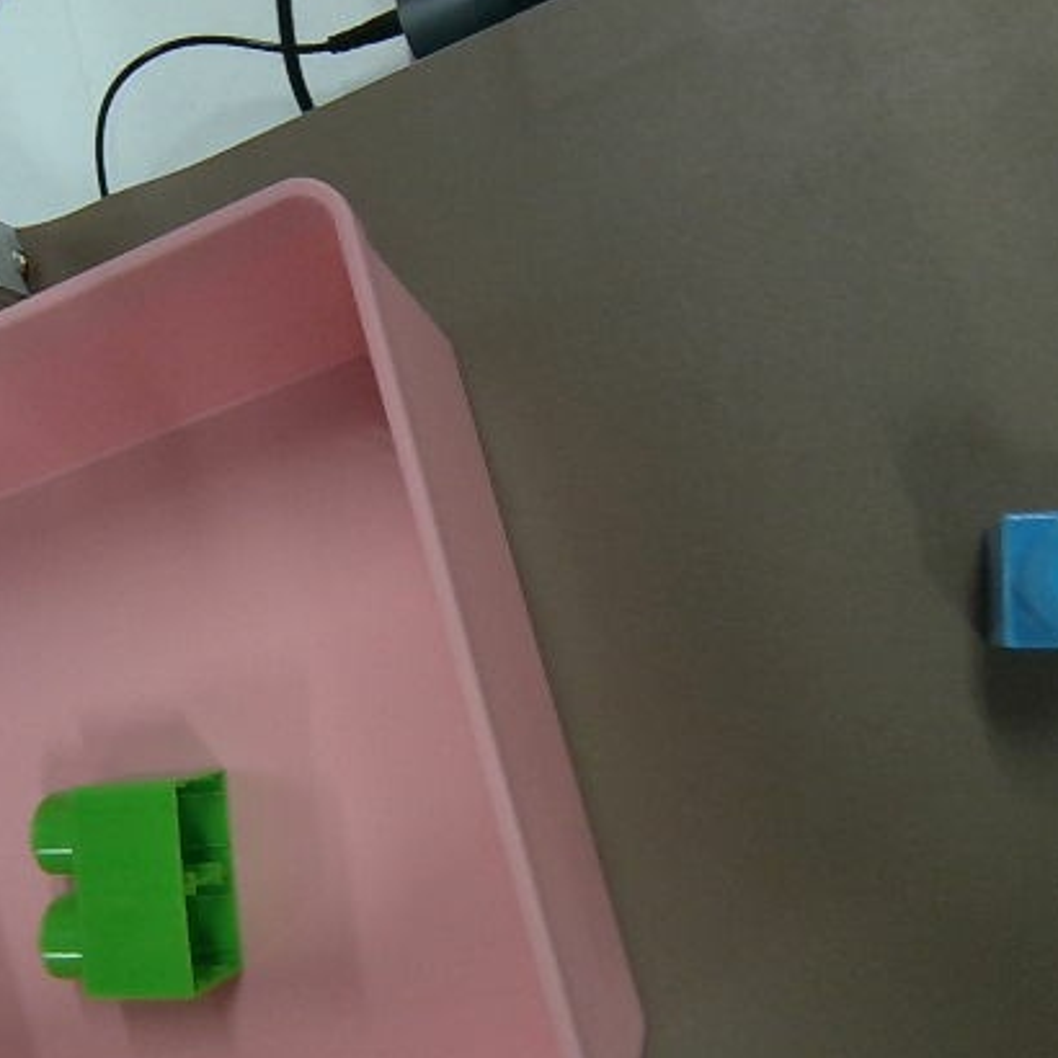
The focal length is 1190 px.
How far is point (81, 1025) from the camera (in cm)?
39.8
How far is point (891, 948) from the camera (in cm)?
31.4
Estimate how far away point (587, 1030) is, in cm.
25.6
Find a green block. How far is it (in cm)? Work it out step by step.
Location: (143, 930)
Edge pixels: (125, 782), (144, 996)
Span in the image = √((144 − 125)² + (996 − 782)²) = 215 px
Real span ≈ 6.3 cm
Depth = focal length × real span ÷ span in the image = 1190 × 6.3 ÷ 215 = 34.9 cm
